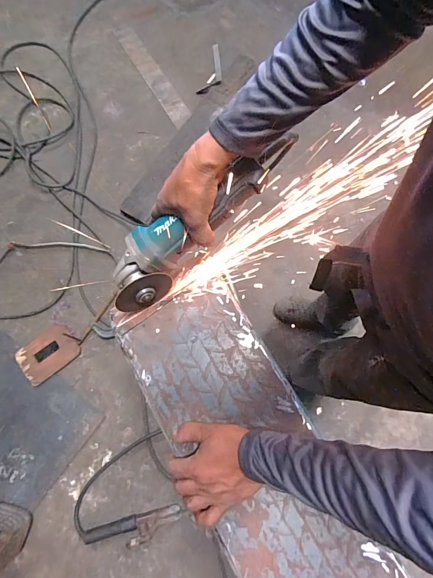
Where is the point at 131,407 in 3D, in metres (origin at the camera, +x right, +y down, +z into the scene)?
(-0.312, 0.435, 1.267)

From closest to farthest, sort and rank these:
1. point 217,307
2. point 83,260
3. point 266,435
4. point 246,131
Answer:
point 246,131
point 266,435
point 217,307
point 83,260

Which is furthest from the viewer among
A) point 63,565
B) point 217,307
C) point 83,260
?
point 83,260

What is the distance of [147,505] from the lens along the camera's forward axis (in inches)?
46.10

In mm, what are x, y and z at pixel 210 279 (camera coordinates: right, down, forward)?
(-10, -15, 568)

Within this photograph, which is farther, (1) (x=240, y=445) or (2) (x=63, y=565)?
(2) (x=63, y=565)

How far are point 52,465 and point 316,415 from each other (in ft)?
3.16

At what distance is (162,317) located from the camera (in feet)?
1.82

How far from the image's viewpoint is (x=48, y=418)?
126.3 cm

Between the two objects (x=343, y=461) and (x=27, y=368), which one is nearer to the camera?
(x=343, y=461)

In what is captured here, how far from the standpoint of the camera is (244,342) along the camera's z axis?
21.34 inches

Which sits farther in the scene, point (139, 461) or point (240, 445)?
point (139, 461)

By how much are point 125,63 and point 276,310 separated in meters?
1.48

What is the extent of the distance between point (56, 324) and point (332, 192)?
1165mm

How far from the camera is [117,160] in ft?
5.19

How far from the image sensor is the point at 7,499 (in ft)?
3.84

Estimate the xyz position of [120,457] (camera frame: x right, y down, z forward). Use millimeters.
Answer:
(-341, 597, 1223)

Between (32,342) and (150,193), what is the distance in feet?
2.50

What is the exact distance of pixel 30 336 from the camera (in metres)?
1.33

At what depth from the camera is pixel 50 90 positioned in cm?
169.4

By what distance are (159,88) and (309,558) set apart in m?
1.88

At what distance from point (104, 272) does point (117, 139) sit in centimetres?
64.8

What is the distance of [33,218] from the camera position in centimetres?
148.5
